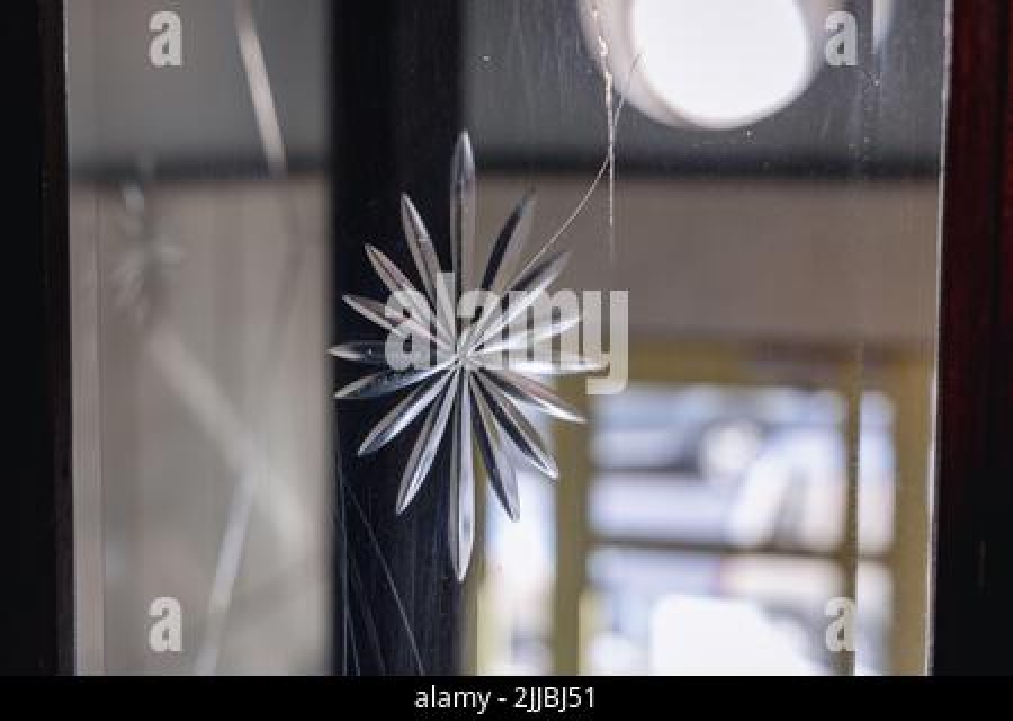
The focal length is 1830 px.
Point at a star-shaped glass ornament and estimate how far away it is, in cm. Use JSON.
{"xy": [467, 354], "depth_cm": 41.4}
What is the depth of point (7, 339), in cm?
42.1
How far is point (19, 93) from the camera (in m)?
0.418
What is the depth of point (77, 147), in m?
0.425
